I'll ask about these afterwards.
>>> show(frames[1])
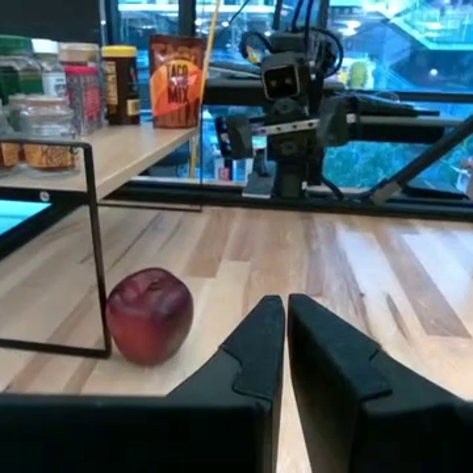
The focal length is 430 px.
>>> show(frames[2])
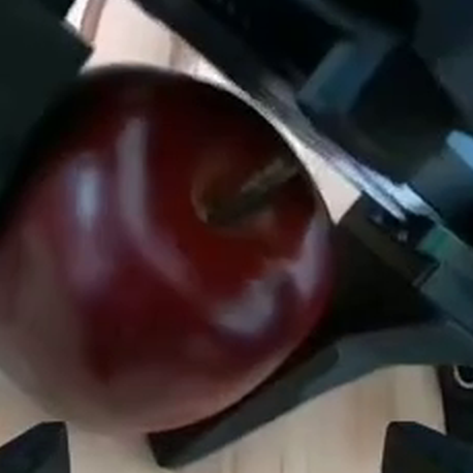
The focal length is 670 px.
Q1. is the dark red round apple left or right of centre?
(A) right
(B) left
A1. B

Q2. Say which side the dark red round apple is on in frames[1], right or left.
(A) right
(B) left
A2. B

